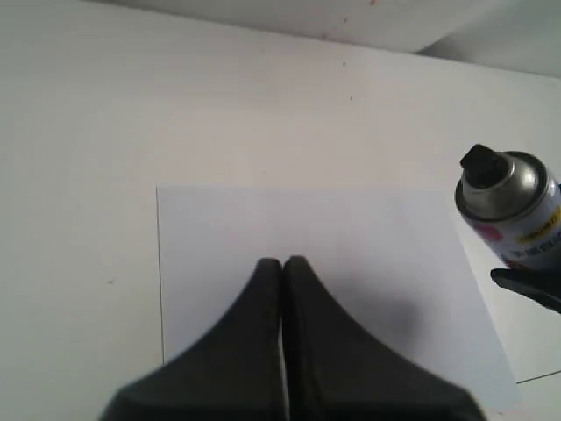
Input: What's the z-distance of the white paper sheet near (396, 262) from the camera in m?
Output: 0.438 m
